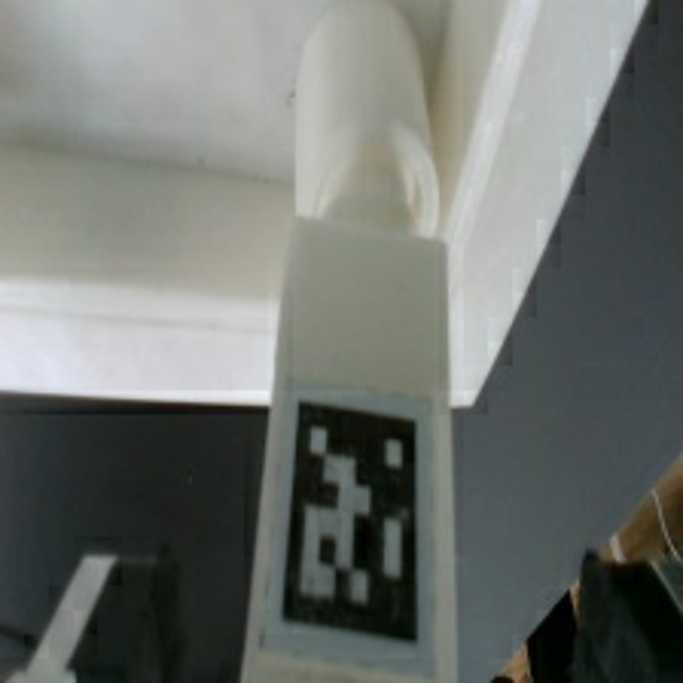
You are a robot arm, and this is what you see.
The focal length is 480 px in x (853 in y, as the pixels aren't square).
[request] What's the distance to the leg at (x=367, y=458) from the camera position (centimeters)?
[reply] 8.1 centimeters
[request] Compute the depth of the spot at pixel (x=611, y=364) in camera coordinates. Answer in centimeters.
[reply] 20.3 centimeters
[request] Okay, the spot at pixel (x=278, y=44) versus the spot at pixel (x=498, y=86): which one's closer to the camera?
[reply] The spot at pixel (x=498, y=86)
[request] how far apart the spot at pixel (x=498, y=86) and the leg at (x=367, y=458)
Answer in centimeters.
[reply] 5.2 centimeters
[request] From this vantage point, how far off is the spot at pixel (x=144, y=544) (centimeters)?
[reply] 24.6 centimeters
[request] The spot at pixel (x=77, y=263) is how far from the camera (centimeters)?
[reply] 11.8 centimeters
